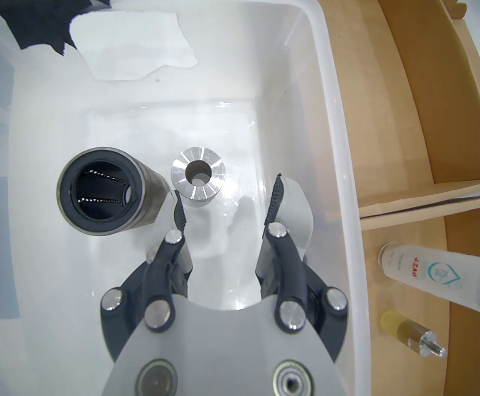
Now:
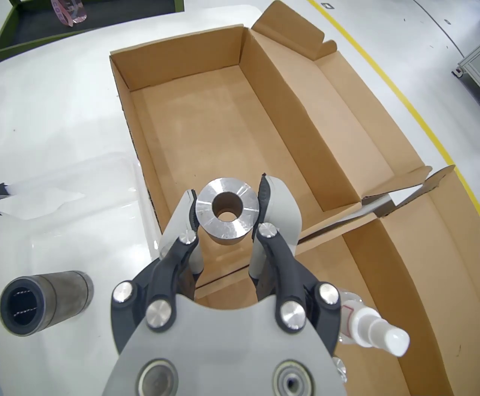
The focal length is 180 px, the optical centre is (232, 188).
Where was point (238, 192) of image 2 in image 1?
moved
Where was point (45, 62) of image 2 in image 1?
out of view
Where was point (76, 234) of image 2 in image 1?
[153, 126]
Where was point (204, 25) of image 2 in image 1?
out of view
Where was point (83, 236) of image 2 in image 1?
[162, 132]
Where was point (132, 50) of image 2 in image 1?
out of view
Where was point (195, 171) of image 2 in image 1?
hidden
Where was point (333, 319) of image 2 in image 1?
on the gripper
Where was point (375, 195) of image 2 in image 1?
out of view
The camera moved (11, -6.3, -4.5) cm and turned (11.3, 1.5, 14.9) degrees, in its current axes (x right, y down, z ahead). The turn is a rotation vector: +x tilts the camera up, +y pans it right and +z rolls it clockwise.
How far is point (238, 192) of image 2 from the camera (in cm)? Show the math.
In image 1: it moved, so can't triangulate
Depth by eye ≈ 11.6 cm
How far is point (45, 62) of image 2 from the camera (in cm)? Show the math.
In image 1: out of view, so can't triangulate
Depth by eye ≈ 30.8 cm
